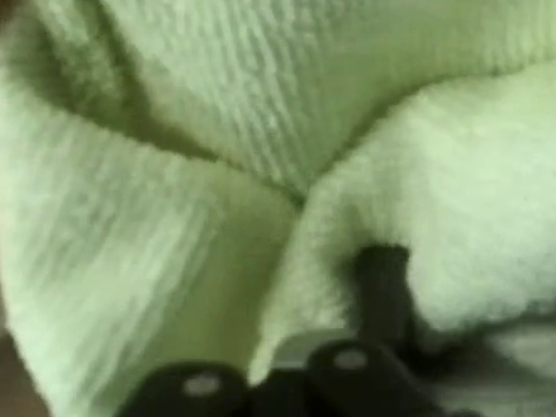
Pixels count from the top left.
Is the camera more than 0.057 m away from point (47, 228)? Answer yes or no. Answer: yes
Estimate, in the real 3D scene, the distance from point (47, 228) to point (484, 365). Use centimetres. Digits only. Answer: 6.4
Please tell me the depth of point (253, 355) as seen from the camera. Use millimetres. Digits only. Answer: 145
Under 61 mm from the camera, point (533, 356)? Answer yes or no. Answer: no
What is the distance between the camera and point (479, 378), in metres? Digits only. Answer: 0.132
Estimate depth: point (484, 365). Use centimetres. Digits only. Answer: 13.1
